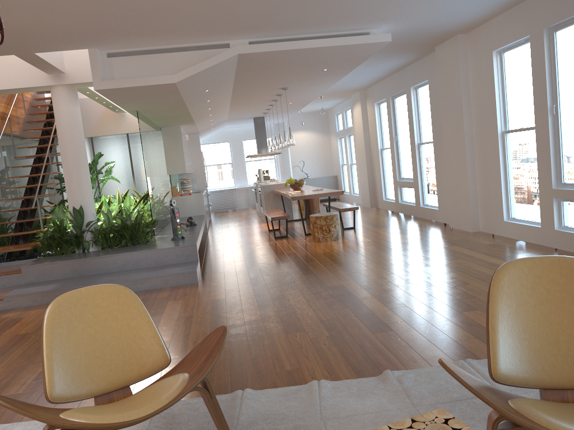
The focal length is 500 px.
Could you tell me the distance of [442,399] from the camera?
2.40m

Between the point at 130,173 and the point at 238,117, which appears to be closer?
the point at 130,173

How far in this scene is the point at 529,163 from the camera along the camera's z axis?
19.1 feet

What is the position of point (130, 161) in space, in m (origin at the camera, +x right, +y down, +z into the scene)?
(-3.42, -1.17, 10.84)

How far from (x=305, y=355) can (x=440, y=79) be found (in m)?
5.48

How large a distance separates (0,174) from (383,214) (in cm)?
696

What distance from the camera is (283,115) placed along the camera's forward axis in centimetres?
1309

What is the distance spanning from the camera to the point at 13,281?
5966 mm

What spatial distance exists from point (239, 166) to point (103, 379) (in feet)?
44.2

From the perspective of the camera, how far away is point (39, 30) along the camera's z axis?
459 cm

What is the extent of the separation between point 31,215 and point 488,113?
6.65 meters

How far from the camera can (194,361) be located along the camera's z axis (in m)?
2.23

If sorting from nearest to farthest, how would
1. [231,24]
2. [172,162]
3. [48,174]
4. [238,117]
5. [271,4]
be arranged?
[271,4], [231,24], [48,174], [172,162], [238,117]

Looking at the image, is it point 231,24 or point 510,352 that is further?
point 231,24

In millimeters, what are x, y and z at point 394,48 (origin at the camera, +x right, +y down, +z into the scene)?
(1540, -2392, 7130)

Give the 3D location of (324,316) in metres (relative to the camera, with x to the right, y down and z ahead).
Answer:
(0.30, 0.81, 3.97)

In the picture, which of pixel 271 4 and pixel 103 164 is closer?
pixel 271 4

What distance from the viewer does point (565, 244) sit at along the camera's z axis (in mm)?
5246

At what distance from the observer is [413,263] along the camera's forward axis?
543 cm

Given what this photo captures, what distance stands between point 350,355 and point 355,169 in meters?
10.4

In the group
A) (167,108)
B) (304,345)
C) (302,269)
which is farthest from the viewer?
(167,108)

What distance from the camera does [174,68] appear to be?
564 cm

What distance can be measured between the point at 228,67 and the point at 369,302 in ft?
11.5
